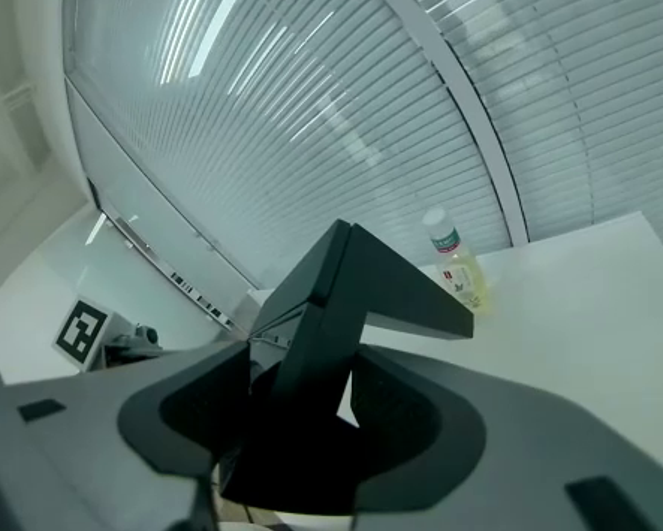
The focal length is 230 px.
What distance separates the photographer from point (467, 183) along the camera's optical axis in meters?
0.40

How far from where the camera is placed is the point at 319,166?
50.0cm

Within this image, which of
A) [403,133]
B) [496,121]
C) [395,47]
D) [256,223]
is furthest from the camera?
[256,223]

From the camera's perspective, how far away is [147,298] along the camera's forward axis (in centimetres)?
229.0

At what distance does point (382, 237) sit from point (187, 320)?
2.96 metres

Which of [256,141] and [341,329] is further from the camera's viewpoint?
[256,141]

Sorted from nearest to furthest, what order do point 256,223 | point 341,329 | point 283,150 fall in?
point 341,329
point 283,150
point 256,223

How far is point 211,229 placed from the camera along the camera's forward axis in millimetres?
914

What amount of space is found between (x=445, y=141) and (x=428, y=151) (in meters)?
0.04

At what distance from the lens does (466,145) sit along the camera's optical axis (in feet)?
1.15

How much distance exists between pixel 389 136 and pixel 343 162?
0.391ft

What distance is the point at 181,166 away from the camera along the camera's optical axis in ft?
2.23

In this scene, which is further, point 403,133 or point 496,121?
point 403,133

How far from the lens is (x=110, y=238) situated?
1.99 metres

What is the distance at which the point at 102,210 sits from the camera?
6.226 ft

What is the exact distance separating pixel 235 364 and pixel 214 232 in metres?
0.98

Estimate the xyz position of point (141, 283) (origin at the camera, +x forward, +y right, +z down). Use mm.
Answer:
(2247, -2320, 281)

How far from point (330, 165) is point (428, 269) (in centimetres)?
34.4

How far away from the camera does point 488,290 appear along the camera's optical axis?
396 millimetres

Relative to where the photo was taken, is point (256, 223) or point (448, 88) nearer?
point (448, 88)

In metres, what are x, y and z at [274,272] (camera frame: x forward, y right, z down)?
(0.959, -0.245, 0.035)

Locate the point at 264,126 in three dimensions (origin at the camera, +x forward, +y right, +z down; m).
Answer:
(0.462, -0.157, -0.331)

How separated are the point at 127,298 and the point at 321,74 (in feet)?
10.24
